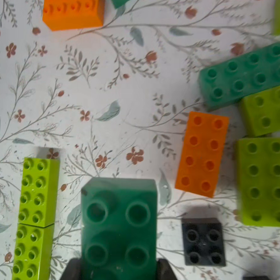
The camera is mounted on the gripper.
(1) Find the distance between pixel 126,275 and the camera. Answer in inches. A rough figure will do. Tell me briefly.
Solution: 3 in from the camera.
(2) Distance, pixel 26,101 to the dark green studded plastic brick at 120,246 (inches)? A rough figure will do. Tell me briefly.
Solution: 9 in
(3) What depth would a depth sensor at the camera report for pixel 8,180 (inches)? A rough figure will do. Answer in a sentence.
Solution: The depth is 9 in.
(4) how much behind the dark green studded plastic brick at 120,246 is pixel 264,18
Answer in inches. A rough figure will do. Tell me briefly.
Solution: 5 in more distance.
